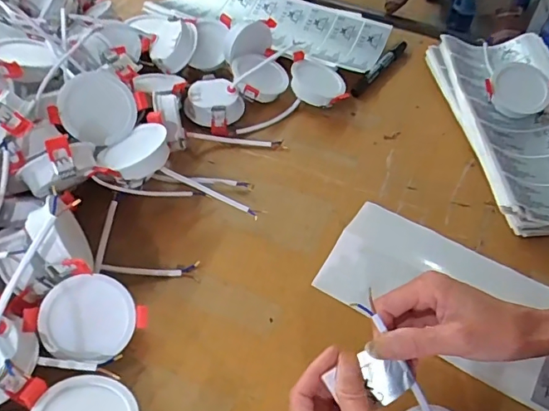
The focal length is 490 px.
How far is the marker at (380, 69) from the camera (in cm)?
66.1
